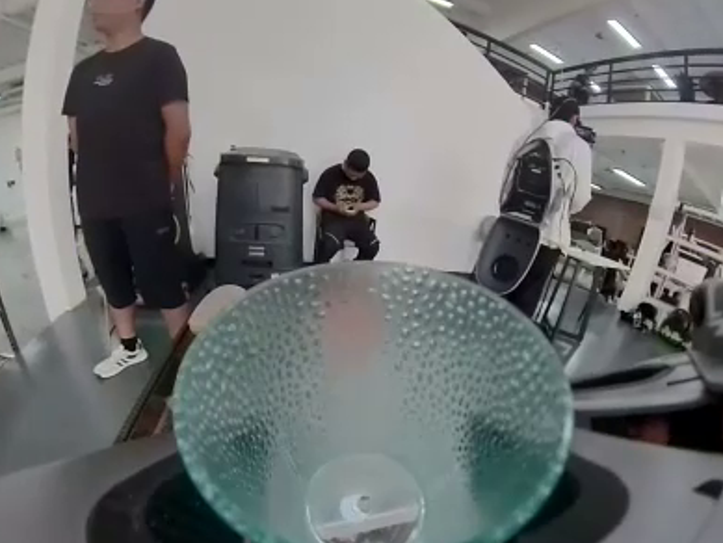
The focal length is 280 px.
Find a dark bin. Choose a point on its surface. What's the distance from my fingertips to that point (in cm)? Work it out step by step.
Where the fingertips would meet: at (377, 414), depth ≈ 11.0 cm
Dark bin: at (257, 211), depth ≈ 164.5 cm
Forward = object depth - fingertip depth = 164.5 - 11.0 = 153.5 cm
Right of the fingertips ≈ -63.1 cm
Down from the fingertips ≈ -51.4 cm
Straight-line distance = sqrt(forward^2 + right^2 + down^2) = sqrt(153.5^2 + (-63.1)^2 + (-51.4)^2) = 173.7 cm
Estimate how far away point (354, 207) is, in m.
2.193
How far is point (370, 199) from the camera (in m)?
2.261
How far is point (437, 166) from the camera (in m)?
2.533
